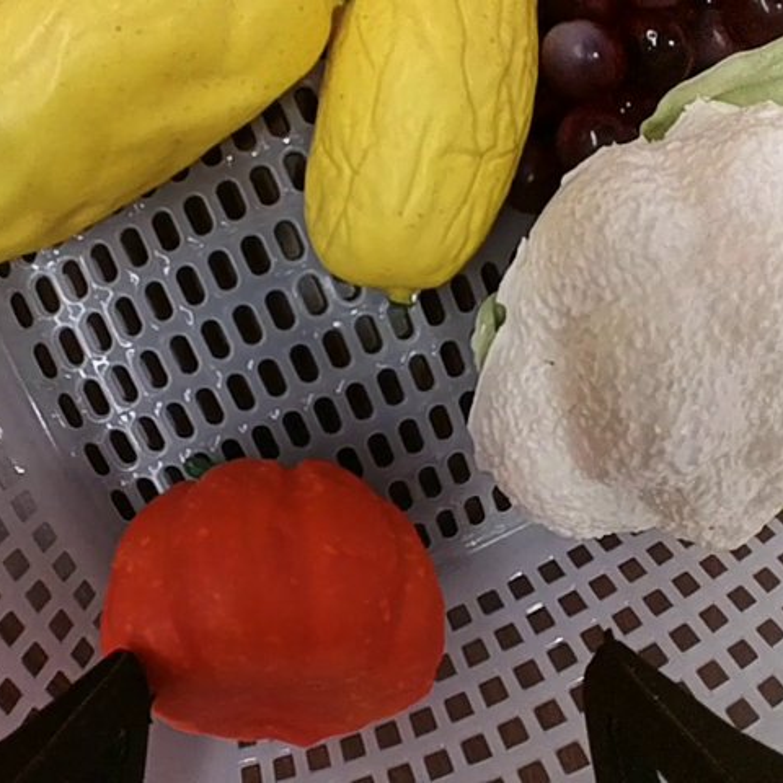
Should the camera pan right to bring the basket at (23, 400) to the centre of the shot? Format: JSON Answer: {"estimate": "no"}
To back away from the basket at (23, 400), should the gripper move toward the left or right side of the image? Format: JSON Answer: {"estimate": "right"}
